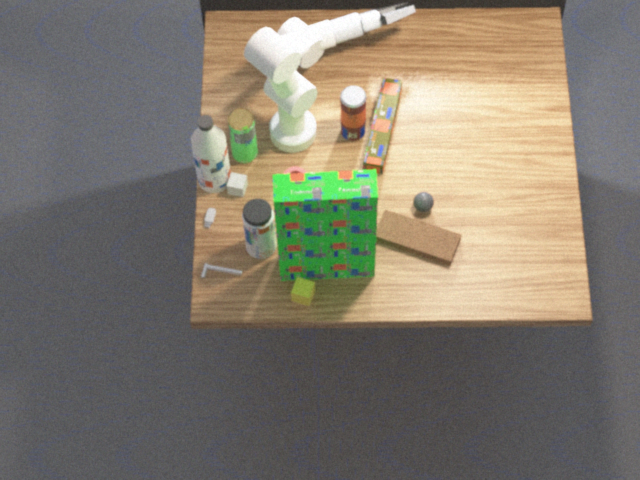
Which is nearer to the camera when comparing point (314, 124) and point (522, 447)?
point (314, 124)

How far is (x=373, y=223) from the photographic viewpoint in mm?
2567

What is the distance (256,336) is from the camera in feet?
11.205

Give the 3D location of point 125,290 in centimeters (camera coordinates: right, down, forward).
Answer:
(-49.0, 12.7, 348.2)

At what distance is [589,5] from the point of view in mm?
3885

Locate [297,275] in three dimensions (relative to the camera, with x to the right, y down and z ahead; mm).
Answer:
(-45, 70, 2740)

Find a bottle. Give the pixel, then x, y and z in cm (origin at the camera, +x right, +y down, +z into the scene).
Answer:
[210,156], at (-21.7, -16.5, 273.4)

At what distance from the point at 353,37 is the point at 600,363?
104.5cm

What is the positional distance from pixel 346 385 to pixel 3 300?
89.1 cm

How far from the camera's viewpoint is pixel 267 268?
2772mm

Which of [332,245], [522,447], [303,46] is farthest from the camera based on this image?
[522,447]

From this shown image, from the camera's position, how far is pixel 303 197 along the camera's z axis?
2.485m

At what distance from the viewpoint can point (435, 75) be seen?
2.990 m

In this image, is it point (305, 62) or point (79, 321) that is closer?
point (305, 62)

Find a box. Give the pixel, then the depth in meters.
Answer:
[326, 224], 2.563 meters

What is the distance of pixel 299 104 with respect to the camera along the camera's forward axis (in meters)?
2.759

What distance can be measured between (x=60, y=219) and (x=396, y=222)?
1.143 meters

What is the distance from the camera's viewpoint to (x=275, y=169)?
2883 mm

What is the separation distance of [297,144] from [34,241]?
0.987m
